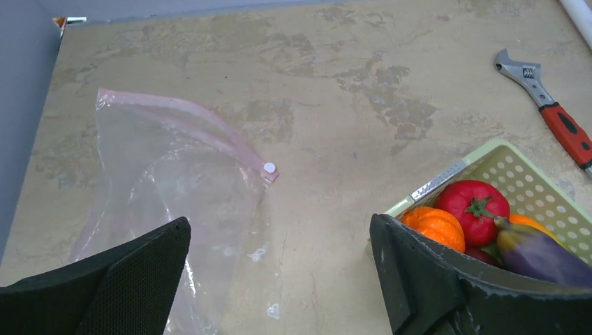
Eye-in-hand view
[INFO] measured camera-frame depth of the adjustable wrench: 46 centimeters
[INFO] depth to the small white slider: 42 centimeters
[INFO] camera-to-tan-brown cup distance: tan-brown cup not visible
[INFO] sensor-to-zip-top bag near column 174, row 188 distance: 41 centimeters
